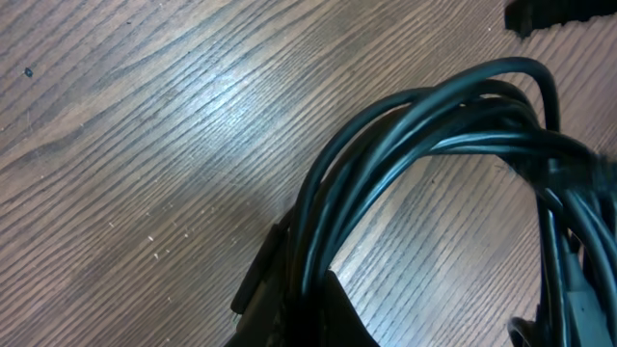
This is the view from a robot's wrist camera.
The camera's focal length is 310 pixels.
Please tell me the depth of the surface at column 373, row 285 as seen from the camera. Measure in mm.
Roughly 222 mm from the viewpoint.
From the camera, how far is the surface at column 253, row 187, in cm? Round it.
Its depth is about 20 cm.
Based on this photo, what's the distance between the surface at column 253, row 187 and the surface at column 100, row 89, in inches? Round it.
Roughly 4 in in a straight line.
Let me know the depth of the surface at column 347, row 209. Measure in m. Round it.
Approximately 0.08 m.
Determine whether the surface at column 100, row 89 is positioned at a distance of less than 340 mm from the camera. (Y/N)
Y
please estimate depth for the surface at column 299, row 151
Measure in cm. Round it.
Approximately 21 cm.
